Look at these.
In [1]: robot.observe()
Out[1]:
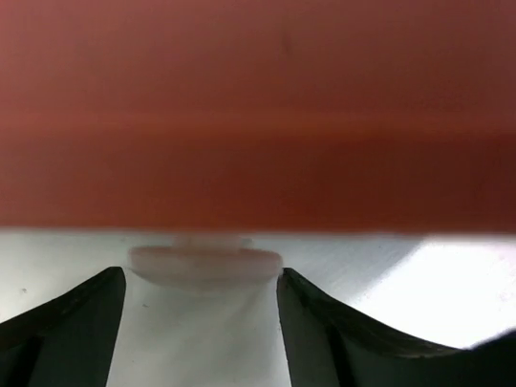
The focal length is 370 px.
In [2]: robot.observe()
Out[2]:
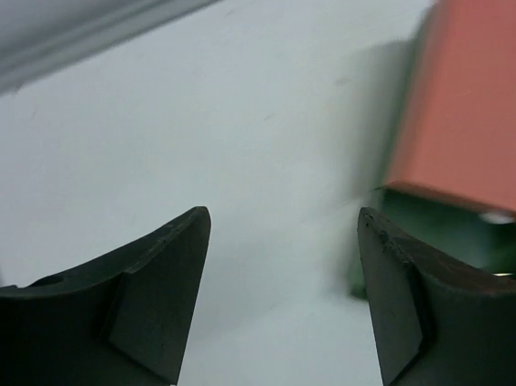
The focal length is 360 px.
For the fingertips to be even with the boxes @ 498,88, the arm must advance sixteen centimetres.
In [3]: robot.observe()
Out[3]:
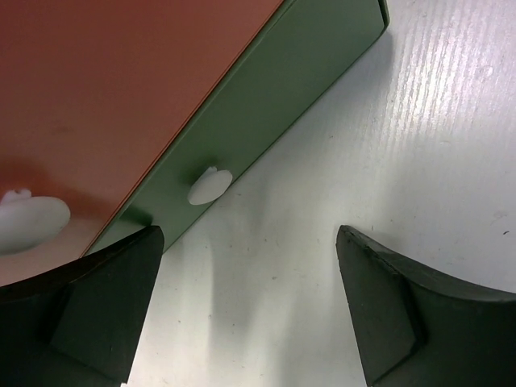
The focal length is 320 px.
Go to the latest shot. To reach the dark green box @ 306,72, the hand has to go right.
